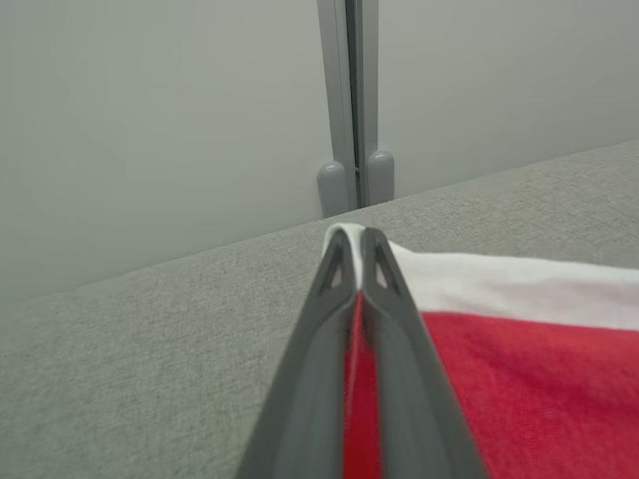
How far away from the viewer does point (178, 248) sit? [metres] roughly 0.507 metres
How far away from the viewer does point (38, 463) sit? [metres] roughly 0.147 metres
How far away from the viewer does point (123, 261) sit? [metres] roughly 0.500 metres
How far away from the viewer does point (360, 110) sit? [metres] roughly 0.452 metres
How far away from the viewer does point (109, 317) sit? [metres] roughly 0.201 metres
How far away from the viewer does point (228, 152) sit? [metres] roughly 0.438 metres
